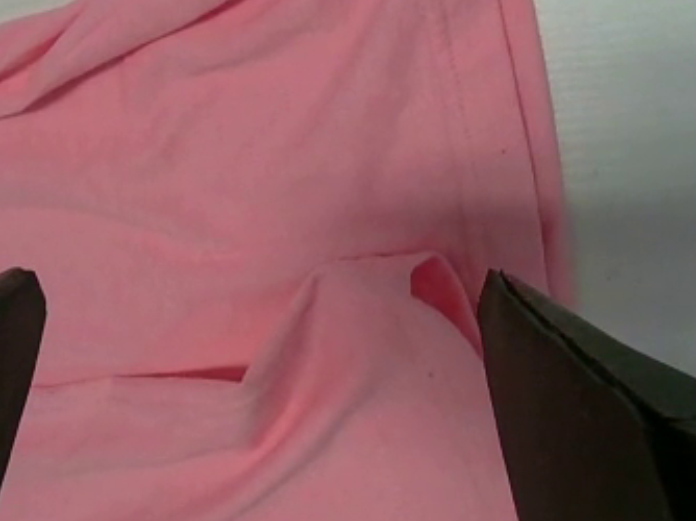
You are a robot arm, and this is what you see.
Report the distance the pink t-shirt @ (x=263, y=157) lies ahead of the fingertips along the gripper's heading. 102 mm along the approach axis.
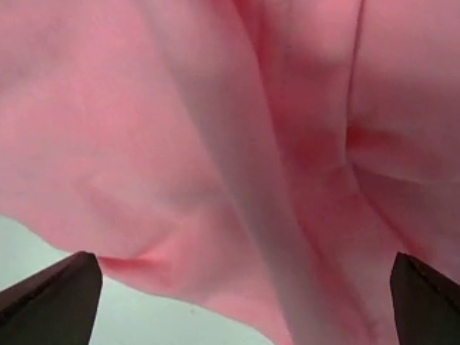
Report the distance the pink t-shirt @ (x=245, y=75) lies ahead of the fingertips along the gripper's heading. 32 mm along the approach axis.
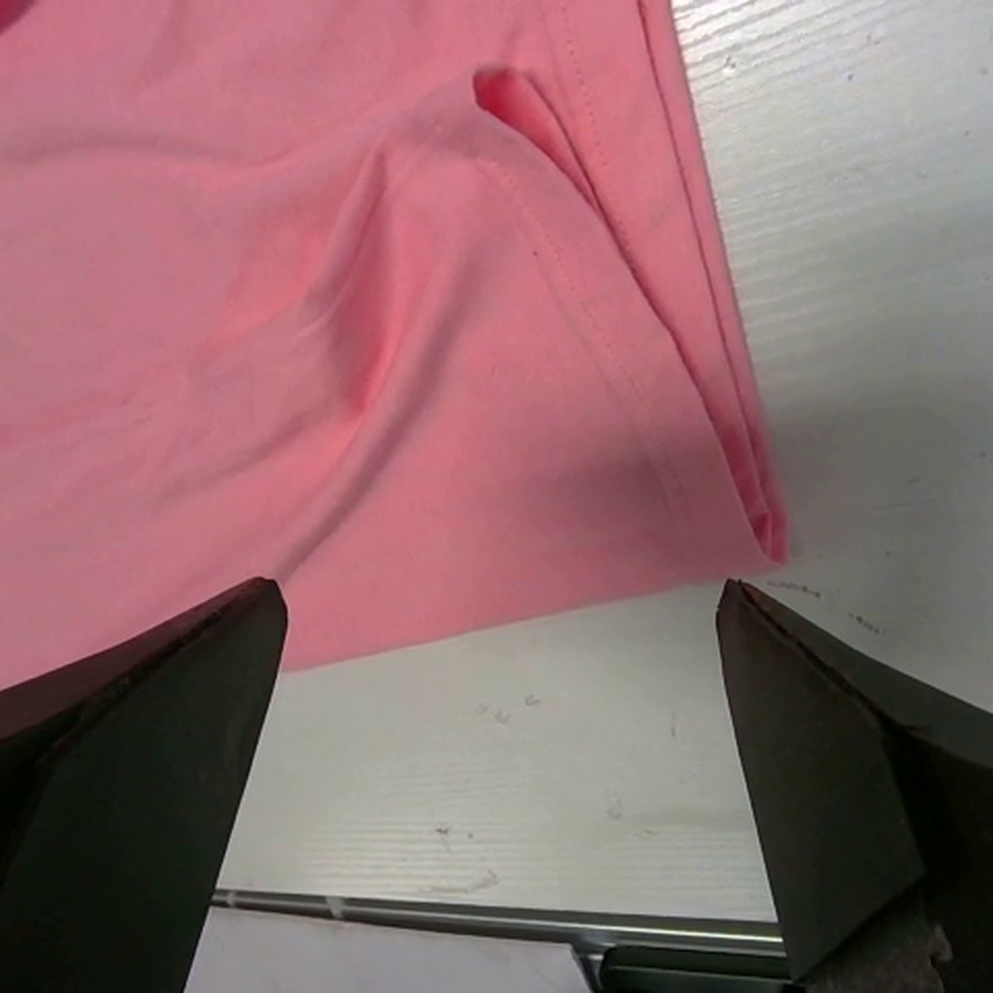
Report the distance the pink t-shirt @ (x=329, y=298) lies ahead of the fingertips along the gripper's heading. 118 mm along the approach axis.
